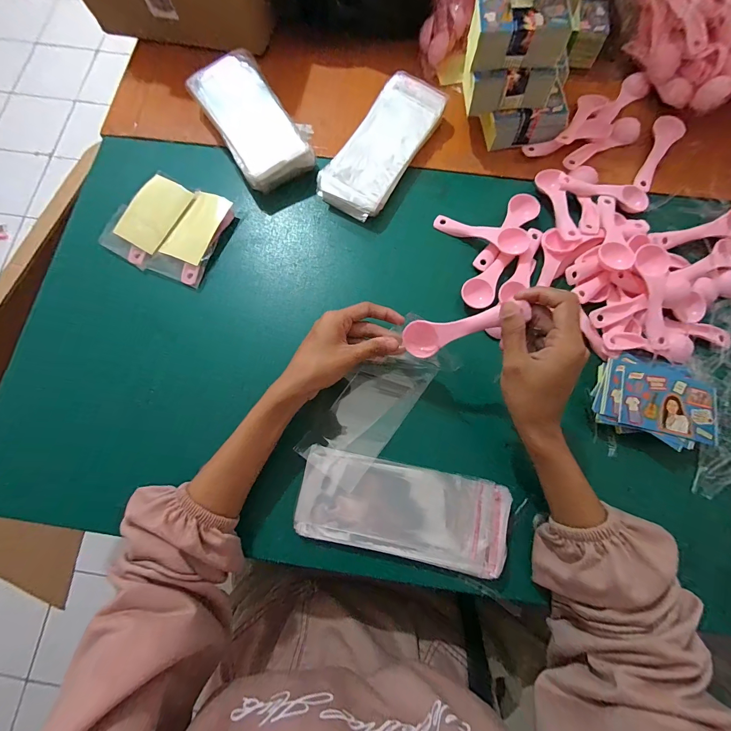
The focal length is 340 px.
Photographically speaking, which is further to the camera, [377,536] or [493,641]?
[493,641]

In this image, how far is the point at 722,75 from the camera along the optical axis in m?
0.395

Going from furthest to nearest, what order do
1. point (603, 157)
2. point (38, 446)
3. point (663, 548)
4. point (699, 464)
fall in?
1. point (603, 157)
2. point (38, 446)
3. point (699, 464)
4. point (663, 548)

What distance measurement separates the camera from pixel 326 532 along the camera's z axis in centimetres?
32.0

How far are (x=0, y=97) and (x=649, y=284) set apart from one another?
8.092ft

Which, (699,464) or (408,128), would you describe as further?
(408,128)

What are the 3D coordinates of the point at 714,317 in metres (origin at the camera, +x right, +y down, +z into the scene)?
(0.393, -0.055, 0.379)

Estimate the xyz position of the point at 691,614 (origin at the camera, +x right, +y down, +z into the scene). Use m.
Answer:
(0.246, 0.188, 0.253)

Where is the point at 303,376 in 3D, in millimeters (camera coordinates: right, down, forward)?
(-57, 10, 310)

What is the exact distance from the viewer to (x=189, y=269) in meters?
0.401

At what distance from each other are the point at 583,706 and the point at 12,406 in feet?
1.989

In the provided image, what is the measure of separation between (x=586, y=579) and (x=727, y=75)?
0.578 meters

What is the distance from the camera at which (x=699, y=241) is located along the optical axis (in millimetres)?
395

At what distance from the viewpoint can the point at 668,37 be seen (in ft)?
1.359

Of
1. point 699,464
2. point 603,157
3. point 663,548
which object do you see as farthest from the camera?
point 603,157

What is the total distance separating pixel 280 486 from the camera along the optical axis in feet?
1.107

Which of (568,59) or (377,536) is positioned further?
(568,59)

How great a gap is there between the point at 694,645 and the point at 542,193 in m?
0.448

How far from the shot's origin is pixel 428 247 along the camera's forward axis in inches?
16.56

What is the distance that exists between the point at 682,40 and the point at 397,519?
2.155 ft

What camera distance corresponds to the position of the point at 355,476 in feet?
1.095

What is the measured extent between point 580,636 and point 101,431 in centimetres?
53.7

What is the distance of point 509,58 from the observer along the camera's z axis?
1.186 ft
